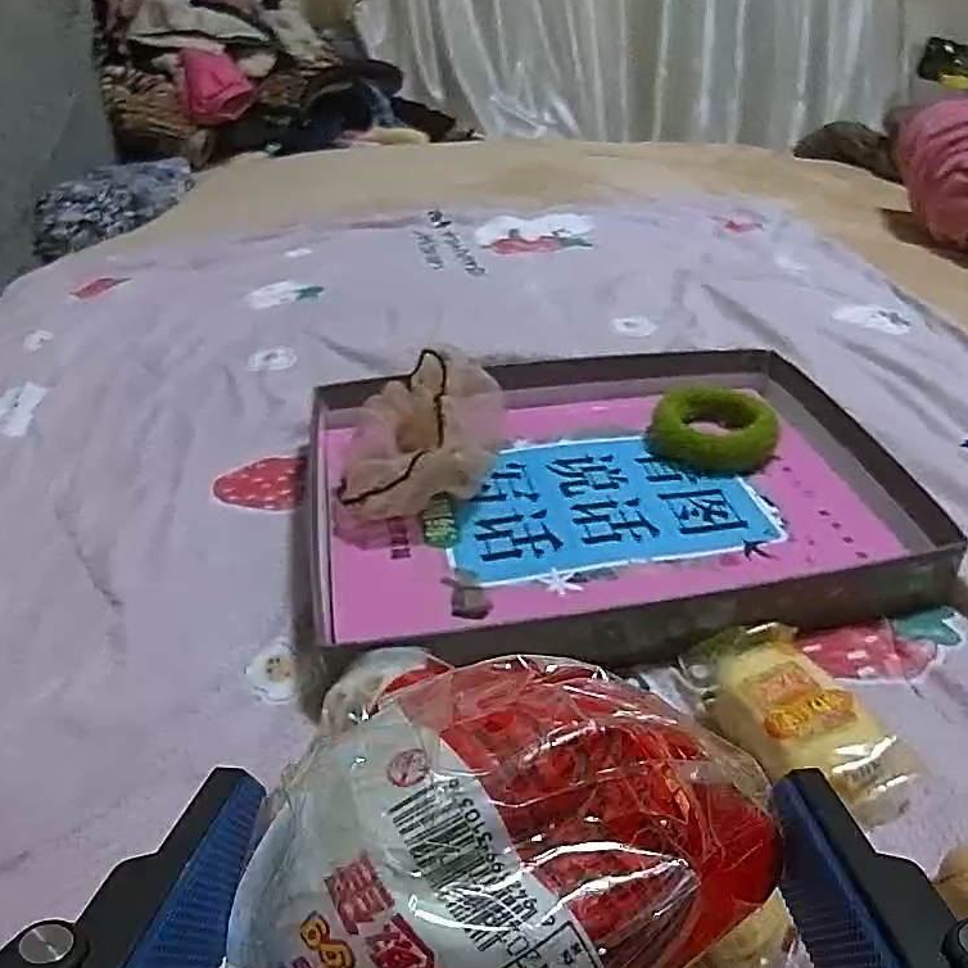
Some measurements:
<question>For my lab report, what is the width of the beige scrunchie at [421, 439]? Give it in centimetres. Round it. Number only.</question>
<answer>11</answer>
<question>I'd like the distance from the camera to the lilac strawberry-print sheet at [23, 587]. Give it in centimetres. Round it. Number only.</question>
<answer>35</answer>
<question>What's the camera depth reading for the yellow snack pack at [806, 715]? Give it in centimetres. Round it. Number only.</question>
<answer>26</answer>
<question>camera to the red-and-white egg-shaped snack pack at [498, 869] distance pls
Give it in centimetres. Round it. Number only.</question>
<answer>8</answer>
